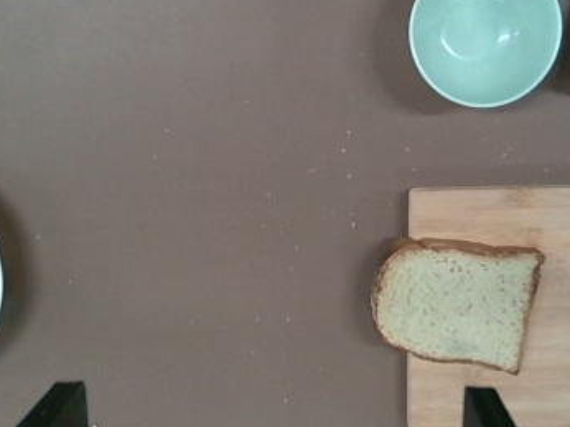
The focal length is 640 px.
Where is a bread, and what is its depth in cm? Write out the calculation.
Position in the image: (448, 299)
Endpoints: (375, 286), (529, 311)
Apparent size = sqrt((529 - 375)**2 + (311 - 286)**2) = 156 px
True size ~ 13.9 cm
Distance from the camera = focal length * true size / apparent size = 640 * 13.9 / 156 = 57.0 cm
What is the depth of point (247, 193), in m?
0.58
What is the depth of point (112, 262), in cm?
59.1
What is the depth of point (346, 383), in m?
0.61
